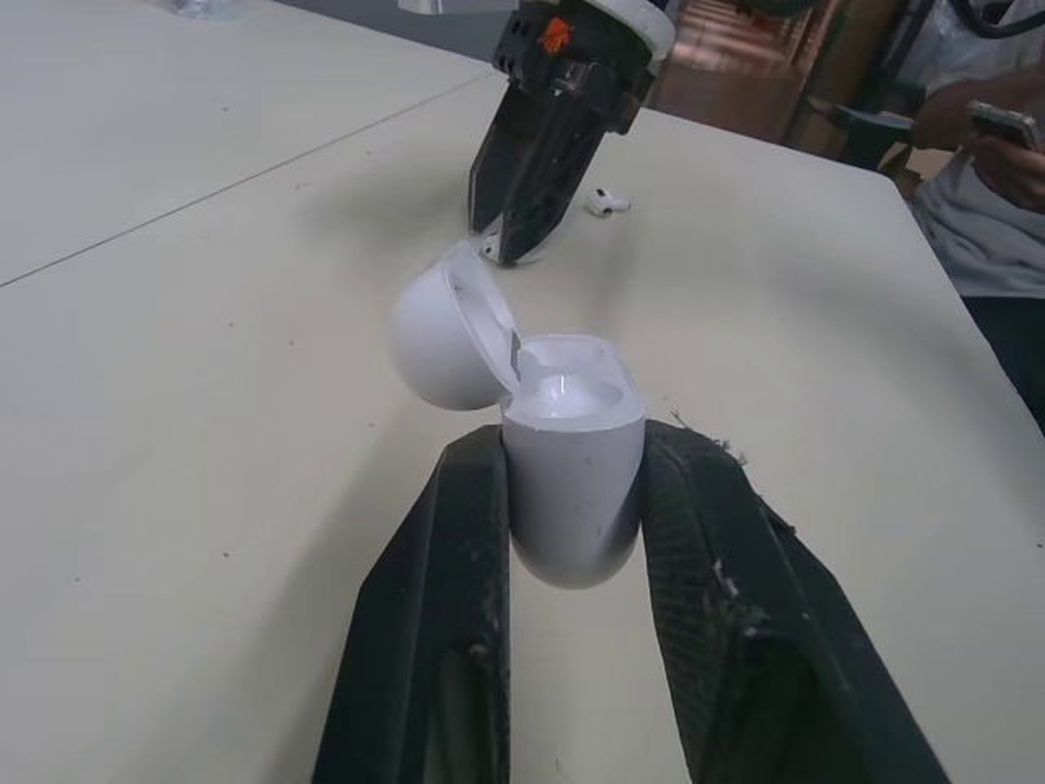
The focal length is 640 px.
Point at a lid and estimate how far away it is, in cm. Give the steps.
Pixel: (454, 342)
Opposite edges: (418, 277), (492, 404)
Apparent span = sqrt((492 - 418)^2 + (404 - 277)^2) = 147 px
True span ≈ 2.1 cm
Depth = focal length * true span / apparent span = 640 * 2.1 / 147 = 9.1 cm
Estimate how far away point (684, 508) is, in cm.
7.1
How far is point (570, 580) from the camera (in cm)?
9.0
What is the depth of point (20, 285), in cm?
22.8
